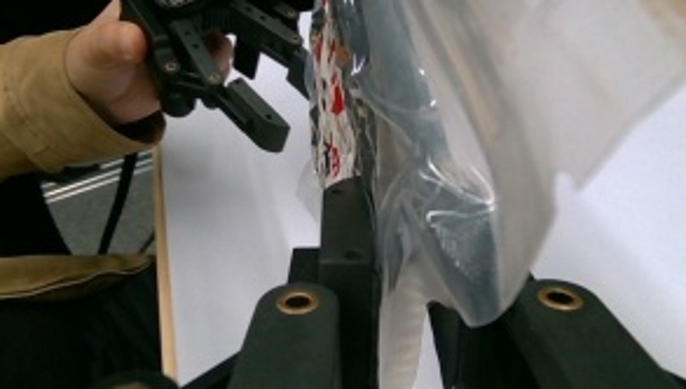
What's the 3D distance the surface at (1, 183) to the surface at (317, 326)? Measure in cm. 56.6
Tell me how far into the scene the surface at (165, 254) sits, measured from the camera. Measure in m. 0.416
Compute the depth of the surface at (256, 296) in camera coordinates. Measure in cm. 36.7
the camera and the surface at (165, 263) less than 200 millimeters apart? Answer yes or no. no
